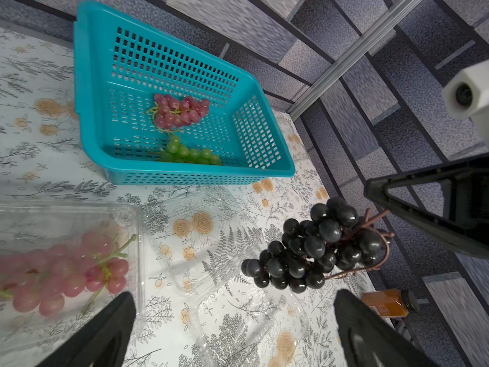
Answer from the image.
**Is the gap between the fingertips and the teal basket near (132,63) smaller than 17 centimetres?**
No.

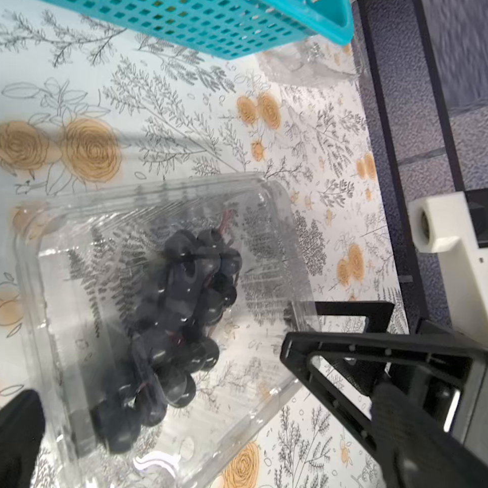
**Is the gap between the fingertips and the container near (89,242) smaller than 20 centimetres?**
Yes.

